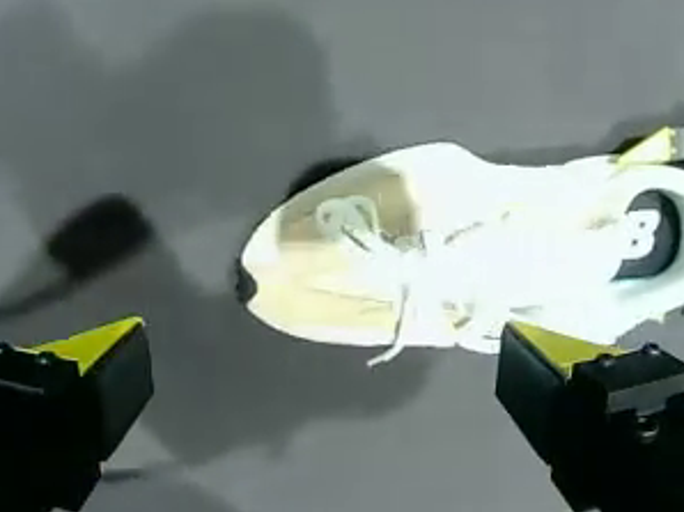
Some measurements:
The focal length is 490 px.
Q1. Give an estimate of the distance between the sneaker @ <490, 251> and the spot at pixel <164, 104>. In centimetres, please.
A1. Estimated: 21.5 cm.

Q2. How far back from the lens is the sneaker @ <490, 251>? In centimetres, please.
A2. Around 21.2 cm.

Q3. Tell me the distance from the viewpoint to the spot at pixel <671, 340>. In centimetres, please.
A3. Depth: 32.6 cm.

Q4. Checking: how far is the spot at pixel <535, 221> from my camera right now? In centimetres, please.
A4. Roughly 20.8 cm.

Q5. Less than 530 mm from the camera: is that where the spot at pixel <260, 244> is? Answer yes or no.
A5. yes

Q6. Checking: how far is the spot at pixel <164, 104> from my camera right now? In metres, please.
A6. That's 0.284 m.

